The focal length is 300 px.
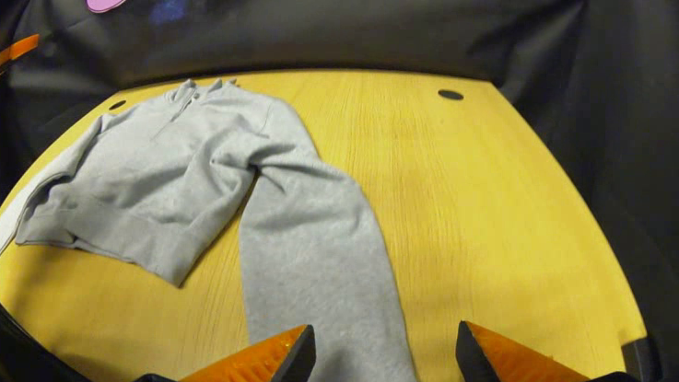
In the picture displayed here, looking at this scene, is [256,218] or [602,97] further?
[602,97]

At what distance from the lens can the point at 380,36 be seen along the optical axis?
59.8 cm

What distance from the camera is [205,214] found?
28.6 centimetres

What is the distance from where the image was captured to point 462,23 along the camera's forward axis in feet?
1.78

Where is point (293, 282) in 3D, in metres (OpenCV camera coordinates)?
(-0.042, 0.089, 0.245)

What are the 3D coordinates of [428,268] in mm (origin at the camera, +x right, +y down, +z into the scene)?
(81, 81, 255)

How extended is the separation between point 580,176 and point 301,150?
2.352 ft

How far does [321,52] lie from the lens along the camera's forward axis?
64.4 cm

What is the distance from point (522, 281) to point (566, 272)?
60mm

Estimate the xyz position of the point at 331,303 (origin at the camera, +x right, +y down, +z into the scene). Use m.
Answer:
(-0.009, 0.104, 0.226)

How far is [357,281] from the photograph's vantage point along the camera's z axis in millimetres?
240

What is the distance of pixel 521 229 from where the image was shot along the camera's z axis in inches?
11.11

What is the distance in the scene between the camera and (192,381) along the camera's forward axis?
0.259 feet

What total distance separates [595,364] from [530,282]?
12.6 centimetres

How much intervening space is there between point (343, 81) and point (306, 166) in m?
0.39

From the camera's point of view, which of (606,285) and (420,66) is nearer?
(606,285)

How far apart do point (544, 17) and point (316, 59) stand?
0.60m

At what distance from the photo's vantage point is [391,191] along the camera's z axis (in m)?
0.34

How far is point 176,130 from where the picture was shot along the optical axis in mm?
448

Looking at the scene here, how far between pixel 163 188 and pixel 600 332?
534 millimetres

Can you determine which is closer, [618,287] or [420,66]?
[618,287]
